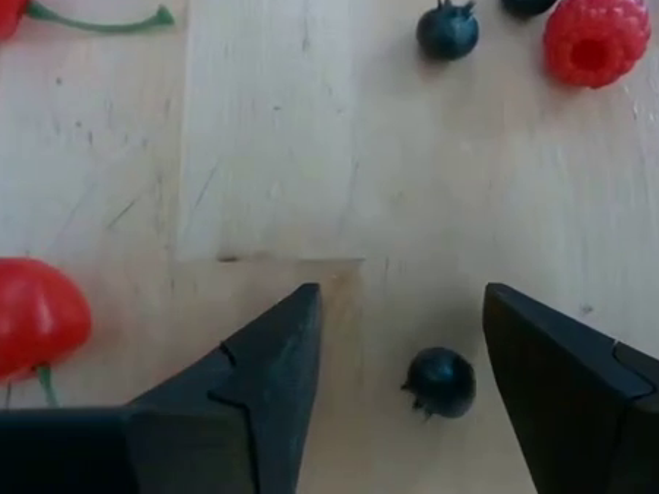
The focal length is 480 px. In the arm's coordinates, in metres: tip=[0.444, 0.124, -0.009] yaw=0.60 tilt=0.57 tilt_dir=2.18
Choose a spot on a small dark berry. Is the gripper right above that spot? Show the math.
Small dark berry: pixel (440, 382)
Going straight down, the gripper lands at: (413, 312)
Offset right in the image ≈ 0.006 m
Offset up in the image ≈ -0.015 m
Image right, in the arm's axes = (cos(yaw), sin(yaw)) = (cos(0.60), sin(0.60)) = (0.825, 0.565)
Image up, in the arm's axes = (-sin(yaw), cos(yaw)) = (-0.565, 0.825)
Move = offset right × image right + offset up × image up = 0.006 × (0.825, 0.565) + (-0.015) × (-0.565, 0.825) = (0.013, -0.009) m
New position = tip + move = (0.444, 0.124) + (0.013, -0.009) = (0.457, 0.115) m
Distance to move = √(0.013² + (-0.009)²) = 0.016 m
Lined up (within 0.02 m)? 0.016 < 0.02, so yes
